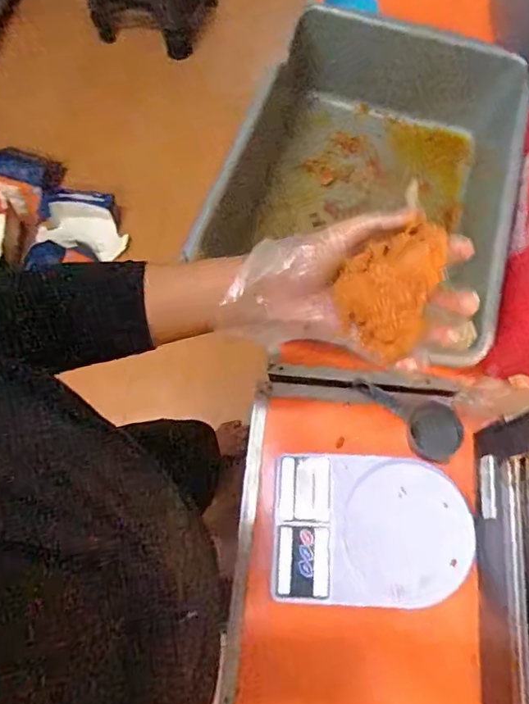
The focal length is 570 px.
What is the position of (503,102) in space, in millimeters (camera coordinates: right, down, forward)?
(335, -349, 748)

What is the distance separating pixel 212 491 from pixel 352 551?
16.9cm

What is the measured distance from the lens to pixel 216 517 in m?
0.677

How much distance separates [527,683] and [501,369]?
0.292 metres

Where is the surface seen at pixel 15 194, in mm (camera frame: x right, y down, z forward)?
(-789, -503, 1787)

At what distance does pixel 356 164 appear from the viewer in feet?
2.653

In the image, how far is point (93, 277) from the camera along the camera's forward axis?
0.480 metres

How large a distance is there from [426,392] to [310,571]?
0.801ft

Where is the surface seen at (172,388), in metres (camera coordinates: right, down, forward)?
(-0.106, 0.040, 0.671)

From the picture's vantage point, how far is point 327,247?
17.53 inches

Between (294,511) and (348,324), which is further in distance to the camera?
(294,511)

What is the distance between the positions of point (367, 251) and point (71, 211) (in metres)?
1.543

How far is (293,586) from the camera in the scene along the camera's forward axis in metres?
0.631

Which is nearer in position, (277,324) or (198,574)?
(277,324)

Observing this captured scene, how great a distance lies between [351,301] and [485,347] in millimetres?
209

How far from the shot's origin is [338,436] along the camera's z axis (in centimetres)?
69.1

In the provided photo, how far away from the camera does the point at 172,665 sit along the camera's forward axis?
0.643 metres

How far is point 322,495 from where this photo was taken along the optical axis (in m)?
0.664

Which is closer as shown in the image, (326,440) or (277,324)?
(277,324)

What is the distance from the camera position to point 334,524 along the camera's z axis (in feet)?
2.131

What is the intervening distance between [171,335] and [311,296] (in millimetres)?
131
